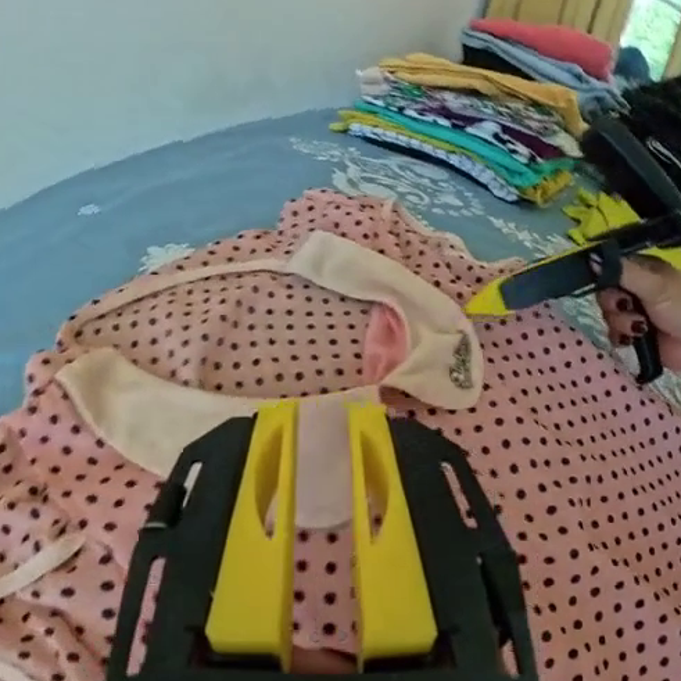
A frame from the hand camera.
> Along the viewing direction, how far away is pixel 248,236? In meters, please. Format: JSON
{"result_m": 0.351}
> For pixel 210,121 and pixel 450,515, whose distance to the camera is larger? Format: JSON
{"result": "pixel 210,121"}
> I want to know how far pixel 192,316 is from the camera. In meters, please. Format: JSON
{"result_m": 0.282}
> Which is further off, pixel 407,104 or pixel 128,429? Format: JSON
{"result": "pixel 407,104"}
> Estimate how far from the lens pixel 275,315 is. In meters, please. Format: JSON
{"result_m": 0.298}
